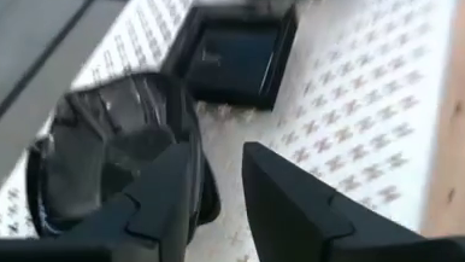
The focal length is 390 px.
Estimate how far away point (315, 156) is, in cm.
18.5
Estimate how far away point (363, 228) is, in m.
0.061
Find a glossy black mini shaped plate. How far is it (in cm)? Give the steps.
Location: (231, 47)
Edges: (174, 43), (286, 58)
Span in the image = √((286 - 174)² + (58 - 43)²) = 113 px
Physical span ≈ 6.3 cm
Distance from the camera = focal length · physical span / span in the image = 390 · 6.3 / 113 = 21.7 cm
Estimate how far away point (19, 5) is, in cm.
235.5
